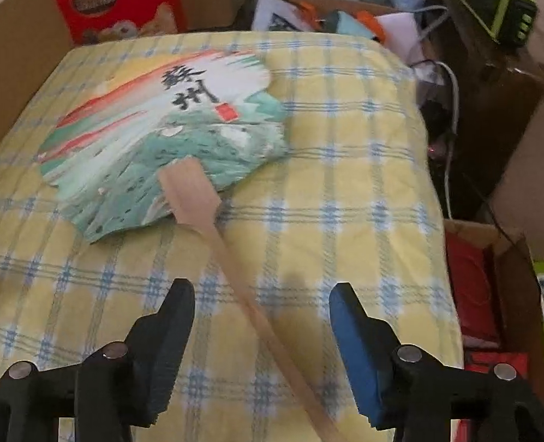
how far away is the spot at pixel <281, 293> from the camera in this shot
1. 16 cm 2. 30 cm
1. 16 cm
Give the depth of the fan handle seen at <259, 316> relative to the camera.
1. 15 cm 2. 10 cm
1. 15 cm
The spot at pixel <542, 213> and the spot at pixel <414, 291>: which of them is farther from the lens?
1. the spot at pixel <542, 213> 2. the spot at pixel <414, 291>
1. the spot at pixel <542, 213>
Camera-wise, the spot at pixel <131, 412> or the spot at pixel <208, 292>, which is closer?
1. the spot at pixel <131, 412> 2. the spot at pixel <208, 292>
1. the spot at pixel <131, 412>
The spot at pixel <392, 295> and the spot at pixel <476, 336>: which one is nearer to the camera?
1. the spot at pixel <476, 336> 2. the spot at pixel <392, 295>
2. the spot at pixel <392, 295>
